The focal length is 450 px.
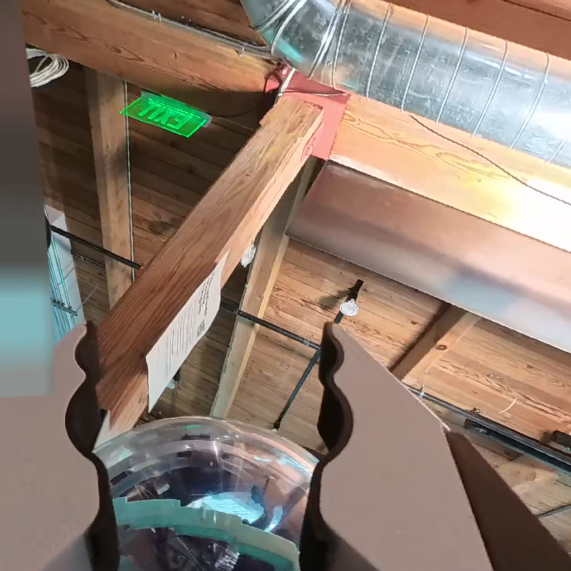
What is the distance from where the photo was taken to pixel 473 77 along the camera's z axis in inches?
62.43

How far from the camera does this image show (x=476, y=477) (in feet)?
0.265

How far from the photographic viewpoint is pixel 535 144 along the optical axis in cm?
164.0

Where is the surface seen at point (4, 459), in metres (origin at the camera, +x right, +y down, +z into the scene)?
(-0.051, 0.031, 0.069)

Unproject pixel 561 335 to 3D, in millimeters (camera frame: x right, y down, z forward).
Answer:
(919, 205, 1720)

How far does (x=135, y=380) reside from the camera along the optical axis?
976mm

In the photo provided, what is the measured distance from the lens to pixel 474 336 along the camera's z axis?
10.675 feet

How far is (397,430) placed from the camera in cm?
9.0

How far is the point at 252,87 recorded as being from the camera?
204.0cm

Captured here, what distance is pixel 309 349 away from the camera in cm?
392.8

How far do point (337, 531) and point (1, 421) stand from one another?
6.6 cm

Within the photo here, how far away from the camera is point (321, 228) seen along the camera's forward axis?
1819mm

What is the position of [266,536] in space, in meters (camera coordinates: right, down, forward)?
(-0.007, 0.082, 0.134)
